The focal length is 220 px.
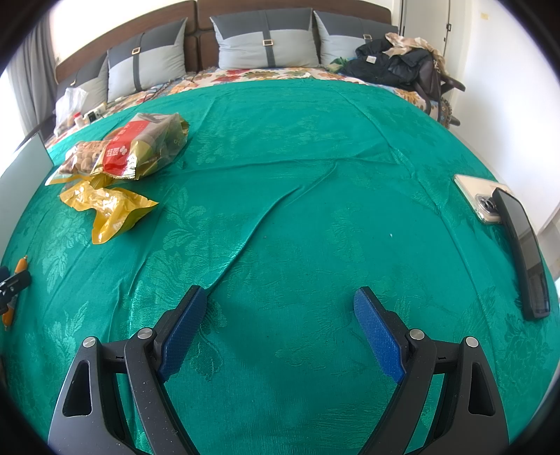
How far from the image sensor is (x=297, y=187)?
17.1cm

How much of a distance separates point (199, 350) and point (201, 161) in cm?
17.5

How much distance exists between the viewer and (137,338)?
0.062 meters

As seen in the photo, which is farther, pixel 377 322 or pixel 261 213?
pixel 261 213

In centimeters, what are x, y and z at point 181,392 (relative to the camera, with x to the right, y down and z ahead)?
(-5.0, 8.4, 8.1)

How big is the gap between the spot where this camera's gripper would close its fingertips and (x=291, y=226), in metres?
0.045

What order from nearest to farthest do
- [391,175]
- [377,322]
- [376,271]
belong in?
[377,322] → [376,271] → [391,175]

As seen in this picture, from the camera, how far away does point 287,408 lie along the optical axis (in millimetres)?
79

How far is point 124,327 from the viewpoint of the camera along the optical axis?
101mm

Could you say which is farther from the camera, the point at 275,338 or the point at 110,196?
the point at 110,196

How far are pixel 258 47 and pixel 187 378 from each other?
1283mm

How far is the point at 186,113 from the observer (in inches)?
11.91

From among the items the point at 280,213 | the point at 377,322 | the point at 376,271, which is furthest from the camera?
the point at 280,213

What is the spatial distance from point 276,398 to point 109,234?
14.8 cm

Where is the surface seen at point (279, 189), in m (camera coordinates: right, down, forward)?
(0.001, -0.034, 0.170)

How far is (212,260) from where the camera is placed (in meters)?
0.132

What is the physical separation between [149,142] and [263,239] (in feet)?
0.442

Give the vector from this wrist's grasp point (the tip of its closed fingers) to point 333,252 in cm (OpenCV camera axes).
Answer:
(3.4, -2.3, 0.4)

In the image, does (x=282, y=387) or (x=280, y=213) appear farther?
(x=280, y=213)

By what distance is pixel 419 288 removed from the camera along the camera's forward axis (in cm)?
11.4

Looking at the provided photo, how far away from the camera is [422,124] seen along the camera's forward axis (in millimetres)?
286

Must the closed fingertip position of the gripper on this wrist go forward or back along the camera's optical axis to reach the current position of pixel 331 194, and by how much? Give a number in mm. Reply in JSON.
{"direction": "forward", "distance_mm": 36}

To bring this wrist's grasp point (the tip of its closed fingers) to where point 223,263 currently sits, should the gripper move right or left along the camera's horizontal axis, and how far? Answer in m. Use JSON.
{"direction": "left", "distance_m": 0.035}

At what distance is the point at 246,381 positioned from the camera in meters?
0.088

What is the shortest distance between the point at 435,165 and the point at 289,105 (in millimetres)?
227

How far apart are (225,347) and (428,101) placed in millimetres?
1196

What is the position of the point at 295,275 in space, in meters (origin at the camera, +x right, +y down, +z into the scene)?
(0.011, 0.026, 0.125)
